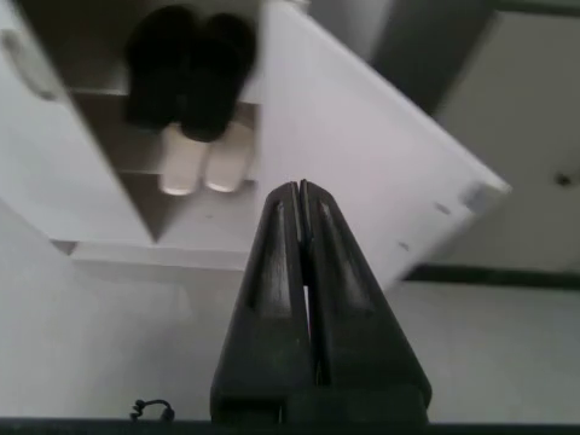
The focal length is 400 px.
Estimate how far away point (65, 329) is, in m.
1.07
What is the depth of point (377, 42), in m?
0.77
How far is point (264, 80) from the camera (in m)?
0.47
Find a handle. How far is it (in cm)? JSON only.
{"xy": [11, 46], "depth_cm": 43.6}
